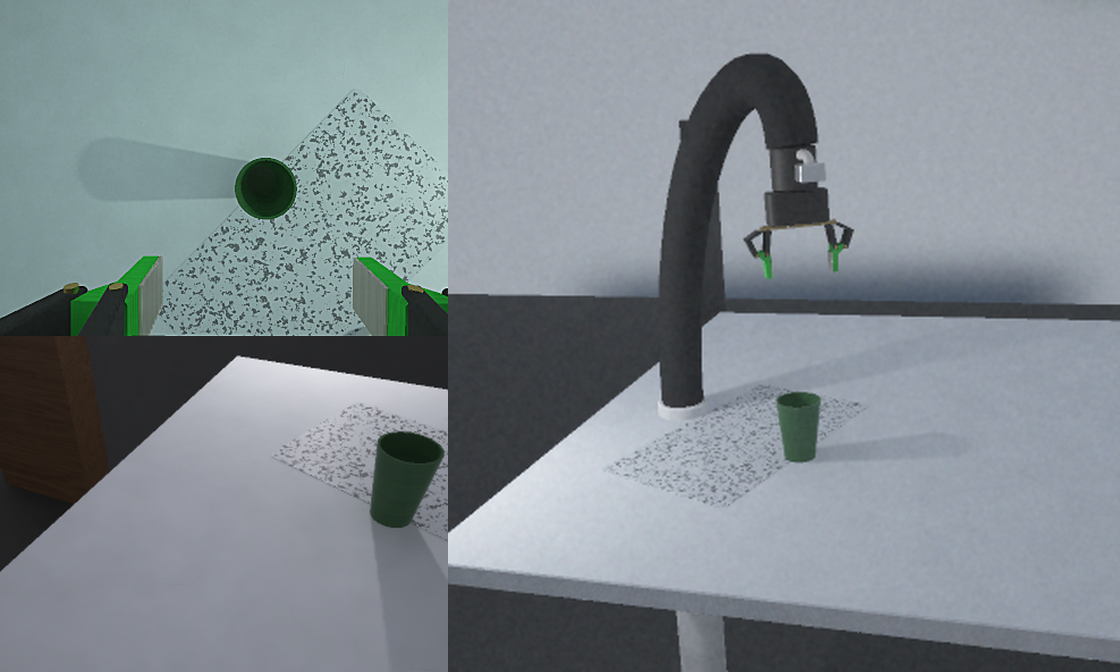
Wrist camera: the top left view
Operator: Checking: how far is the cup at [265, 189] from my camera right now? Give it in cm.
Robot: I'd estimate 41.1 cm.
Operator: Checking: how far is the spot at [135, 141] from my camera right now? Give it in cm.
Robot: I'd estimate 42.8 cm.
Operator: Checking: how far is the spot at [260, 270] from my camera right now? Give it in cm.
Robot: I'd estimate 42.2 cm.
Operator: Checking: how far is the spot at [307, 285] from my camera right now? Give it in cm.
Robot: I'd estimate 41.7 cm.
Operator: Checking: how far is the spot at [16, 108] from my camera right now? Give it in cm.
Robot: I'd estimate 44.0 cm.
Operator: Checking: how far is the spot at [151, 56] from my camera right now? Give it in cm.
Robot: I'd estimate 42.0 cm.
